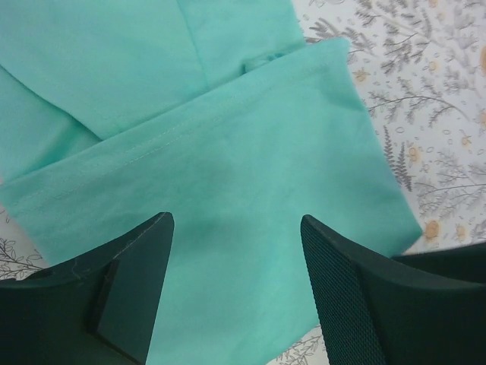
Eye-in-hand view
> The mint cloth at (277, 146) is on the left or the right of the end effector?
Right
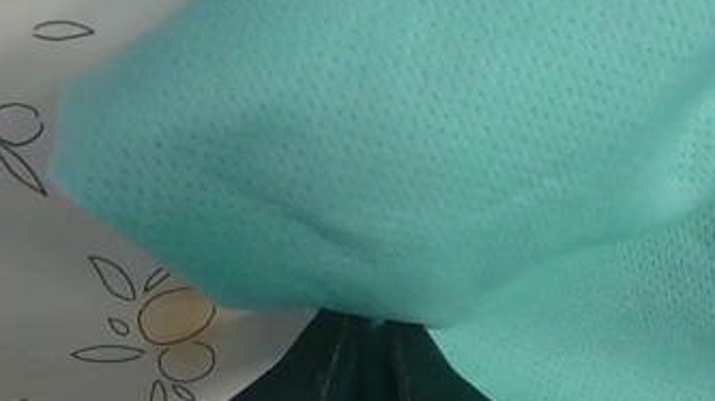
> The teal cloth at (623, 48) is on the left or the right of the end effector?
Right
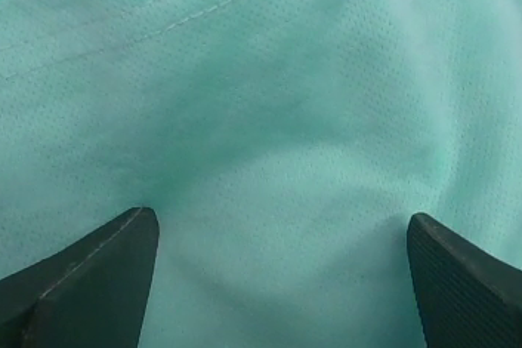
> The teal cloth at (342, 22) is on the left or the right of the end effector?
Right
